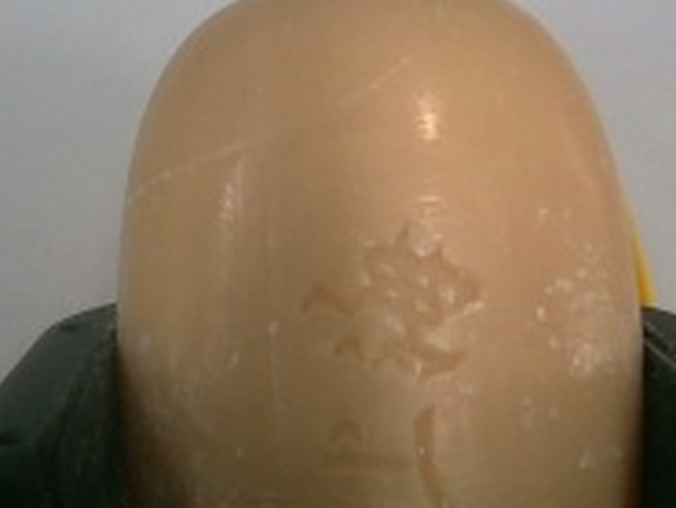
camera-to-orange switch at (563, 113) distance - not in this picture
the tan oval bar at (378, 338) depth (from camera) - 7.3 cm
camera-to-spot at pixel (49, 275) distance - 16.9 cm
